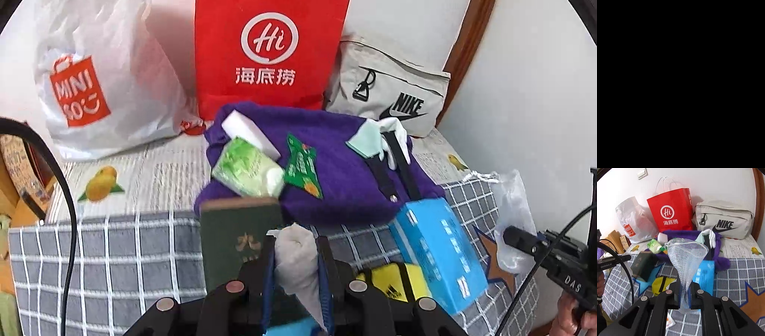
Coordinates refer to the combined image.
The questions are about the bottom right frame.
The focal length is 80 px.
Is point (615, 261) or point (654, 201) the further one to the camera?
point (654, 201)

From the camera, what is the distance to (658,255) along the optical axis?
338 millimetres

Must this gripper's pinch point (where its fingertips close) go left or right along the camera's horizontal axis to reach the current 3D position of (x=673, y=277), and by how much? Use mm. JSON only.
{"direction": "left", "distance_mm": 36}

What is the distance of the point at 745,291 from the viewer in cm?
17.5

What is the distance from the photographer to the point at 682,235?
45.6cm

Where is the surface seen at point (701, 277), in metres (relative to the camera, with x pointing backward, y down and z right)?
(-0.200, 0.067, 0.053)

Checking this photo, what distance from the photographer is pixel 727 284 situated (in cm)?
21.4

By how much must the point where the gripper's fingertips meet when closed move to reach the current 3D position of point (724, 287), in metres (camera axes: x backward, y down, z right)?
(-0.083, 0.071, 0.134)

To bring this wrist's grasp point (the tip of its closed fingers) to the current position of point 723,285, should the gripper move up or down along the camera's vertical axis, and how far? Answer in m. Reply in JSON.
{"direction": "down", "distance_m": 0.064}

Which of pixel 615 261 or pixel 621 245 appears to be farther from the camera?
pixel 621 245

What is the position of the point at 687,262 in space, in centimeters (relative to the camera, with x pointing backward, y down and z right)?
(-9.3, 1.3, 0.8)

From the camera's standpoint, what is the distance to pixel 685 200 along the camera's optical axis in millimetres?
339

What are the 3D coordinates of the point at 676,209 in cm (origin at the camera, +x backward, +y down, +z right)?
(-37.9, -22.5, -2.5)

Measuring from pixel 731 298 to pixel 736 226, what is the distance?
0.34 meters

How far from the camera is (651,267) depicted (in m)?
0.32

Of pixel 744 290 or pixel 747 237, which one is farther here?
pixel 747 237

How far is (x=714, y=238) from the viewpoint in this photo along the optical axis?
32.1cm

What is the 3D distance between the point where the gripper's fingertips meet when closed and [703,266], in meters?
0.11

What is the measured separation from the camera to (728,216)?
324 millimetres

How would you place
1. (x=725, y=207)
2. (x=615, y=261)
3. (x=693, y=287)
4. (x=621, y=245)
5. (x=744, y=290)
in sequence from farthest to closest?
1. (x=621, y=245)
2. (x=725, y=207)
3. (x=744, y=290)
4. (x=615, y=261)
5. (x=693, y=287)

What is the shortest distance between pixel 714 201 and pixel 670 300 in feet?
1.56

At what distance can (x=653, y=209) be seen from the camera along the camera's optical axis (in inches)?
16.37

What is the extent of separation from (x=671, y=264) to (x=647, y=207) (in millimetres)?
510

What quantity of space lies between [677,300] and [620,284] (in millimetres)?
409

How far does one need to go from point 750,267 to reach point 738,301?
145mm

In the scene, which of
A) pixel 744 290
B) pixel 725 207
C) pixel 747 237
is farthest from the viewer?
pixel 747 237

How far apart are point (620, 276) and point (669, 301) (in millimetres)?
445
